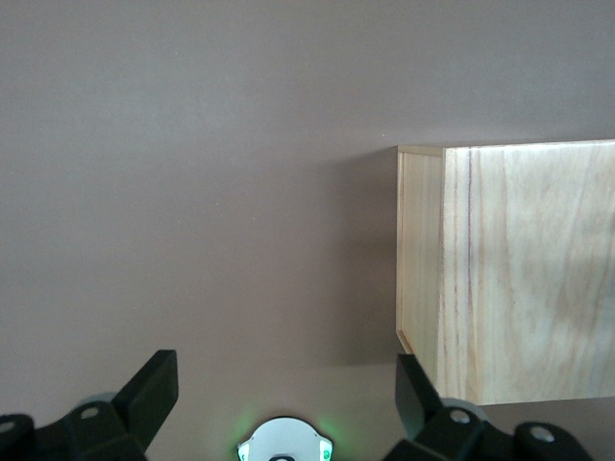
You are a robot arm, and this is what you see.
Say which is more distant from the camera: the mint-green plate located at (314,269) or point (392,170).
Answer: Not in this picture.
Estimate the true distance between the box located at (519,270) and point (111,105). Report lengths in centimetres. Leave out the unit.
Answer: 64.3
Let me know the depth of point (592,122). Report lengths in centimetres. Leave out the unit.
Answer: 62.2
